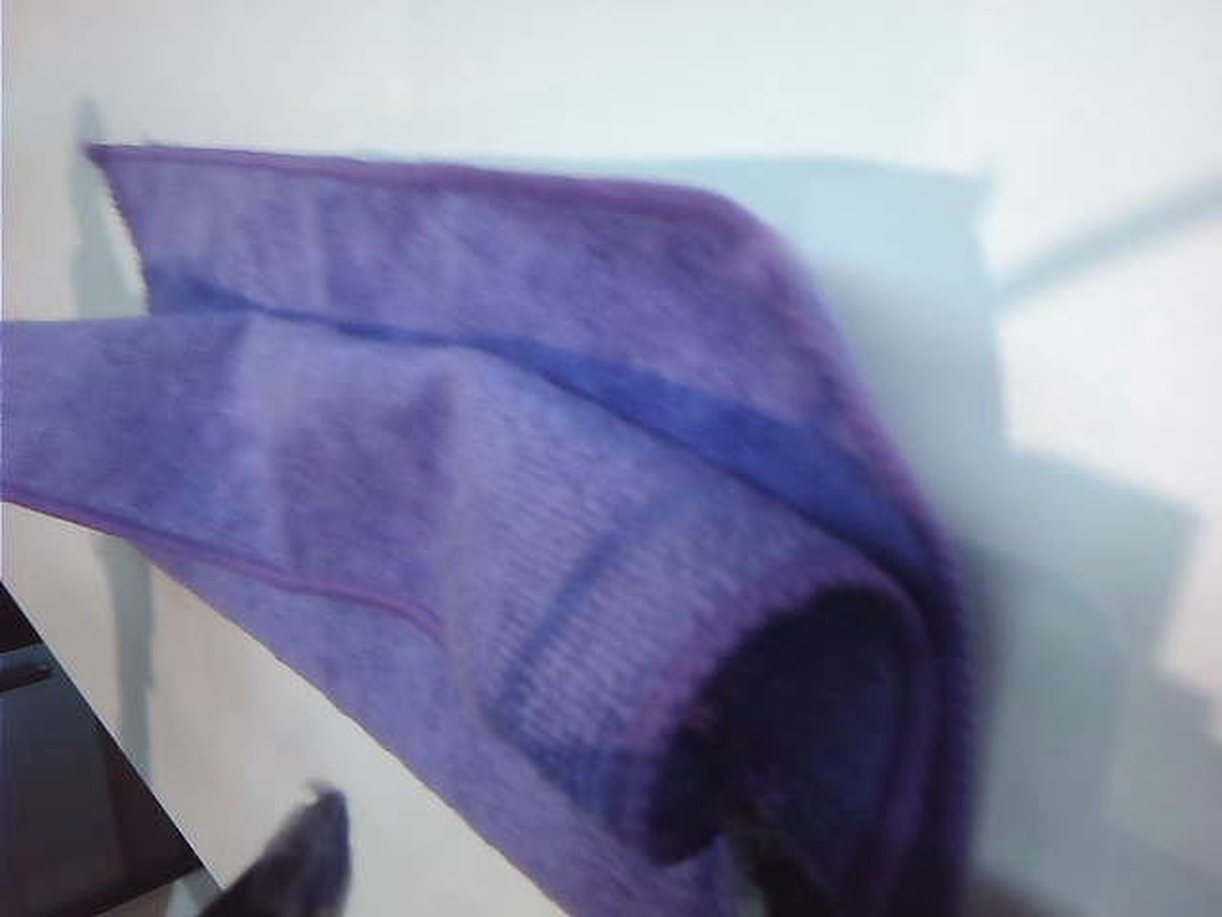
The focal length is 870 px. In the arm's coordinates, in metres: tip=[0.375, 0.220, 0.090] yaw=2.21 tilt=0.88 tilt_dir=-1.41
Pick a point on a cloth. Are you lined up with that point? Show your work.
Cloth: at (520, 449)
Where the gripper would land if lowered straight down: (747, 697)
Gap right in the picture ≈ -0.037 m
Gap up in the picture ≈ 0.030 m
Picture right, in the arm's axes = (cos(yaw), sin(yaw)) = (cos(2.21), sin(2.21)) = (-0.597, 0.803)
Picture up, in the arm's axes = (-sin(yaw), cos(yaw)) = (-0.803, -0.597)
Move = gap right × picture right + gap up × picture up = -0.037 × (-0.597, 0.803) + 0.030 × (-0.803, -0.597) = (-0.002, -0.048) m
Target = tip + move = (0.375, 0.220) + (-0.002, -0.048) = (0.373, 0.172) m
Distance to move = √((-0.002)² + (-0.048)²) = 0.048 m
Lined up (within 0.02 m)? 0.048 ≥ 0.02, so no
